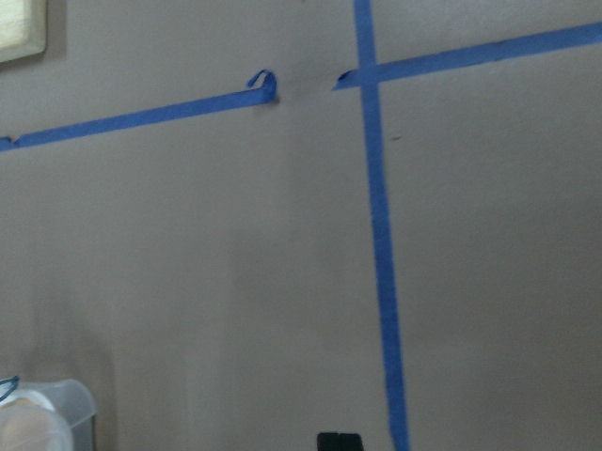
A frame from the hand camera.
How far into the scene is point (271, 178), counting from the camera? No need to be exact.
26 centimetres
As seen in the photo, which lies farther from the camera: point (121, 120) or point (560, 291)?
point (121, 120)
Can you measure point (61, 402) to point (121, 120)? No need to be exact.
18 centimetres
Give me the direct distance from point (191, 181) to point (384, 164). No need to be exact.
12 centimetres
Which one is farther, camera-wise: point (483, 185) or point (191, 181)?
point (191, 181)
What's the length of the vector from point (560, 291) to point (483, 185)? No need to be exact.
6 centimetres
